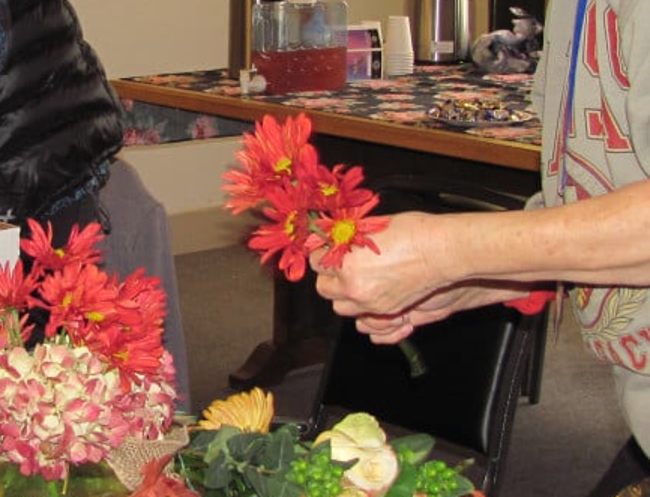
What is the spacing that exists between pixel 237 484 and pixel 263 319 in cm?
415

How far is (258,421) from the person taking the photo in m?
1.30

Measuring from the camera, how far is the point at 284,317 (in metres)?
4.50

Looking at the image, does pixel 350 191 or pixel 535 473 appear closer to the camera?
pixel 350 191

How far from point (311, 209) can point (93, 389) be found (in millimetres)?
232

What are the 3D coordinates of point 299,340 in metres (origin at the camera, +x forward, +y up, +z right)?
(4.49, -0.27, -0.08)

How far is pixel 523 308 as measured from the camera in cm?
167

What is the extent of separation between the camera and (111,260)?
8.08 feet

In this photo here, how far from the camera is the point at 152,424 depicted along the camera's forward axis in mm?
1290

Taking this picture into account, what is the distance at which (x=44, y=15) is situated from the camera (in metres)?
2.23

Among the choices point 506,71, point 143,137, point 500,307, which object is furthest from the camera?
point 143,137

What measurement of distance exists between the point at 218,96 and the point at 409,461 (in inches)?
111

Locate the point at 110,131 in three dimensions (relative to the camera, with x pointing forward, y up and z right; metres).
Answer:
(2.33, 0.18, -0.33)

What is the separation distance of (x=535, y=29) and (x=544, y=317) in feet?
2.98

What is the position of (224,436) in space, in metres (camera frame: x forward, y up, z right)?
(1.23, -0.15, -0.08)

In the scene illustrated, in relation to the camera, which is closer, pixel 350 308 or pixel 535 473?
pixel 350 308

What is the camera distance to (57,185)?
7.40 feet

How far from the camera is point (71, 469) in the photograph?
1.29 m

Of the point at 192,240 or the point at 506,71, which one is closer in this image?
the point at 506,71

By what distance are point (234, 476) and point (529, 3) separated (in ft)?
17.7

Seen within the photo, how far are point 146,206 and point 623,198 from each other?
138 cm

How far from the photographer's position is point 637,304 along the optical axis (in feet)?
4.48

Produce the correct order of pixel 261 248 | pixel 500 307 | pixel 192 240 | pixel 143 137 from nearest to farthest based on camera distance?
pixel 261 248 < pixel 500 307 < pixel 143 137 < pixel 192 240
